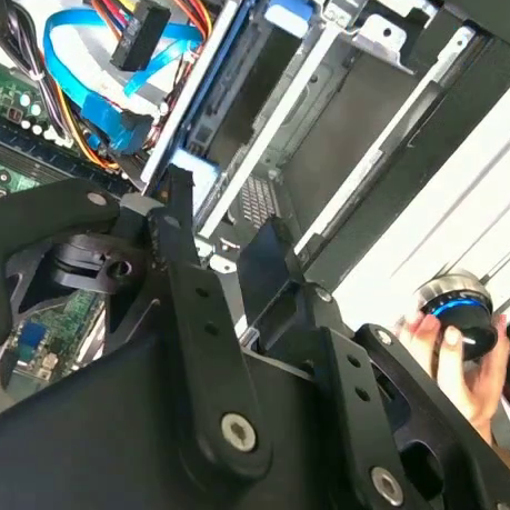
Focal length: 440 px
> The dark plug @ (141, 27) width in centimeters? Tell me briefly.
I'd put it at 1.3 centimeters.
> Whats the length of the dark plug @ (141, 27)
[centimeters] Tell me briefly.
I make the dark plug @ (141, 27) about 2.5 centimeters.
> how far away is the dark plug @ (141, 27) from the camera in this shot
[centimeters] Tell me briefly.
Approximately 14.8 centimeters.
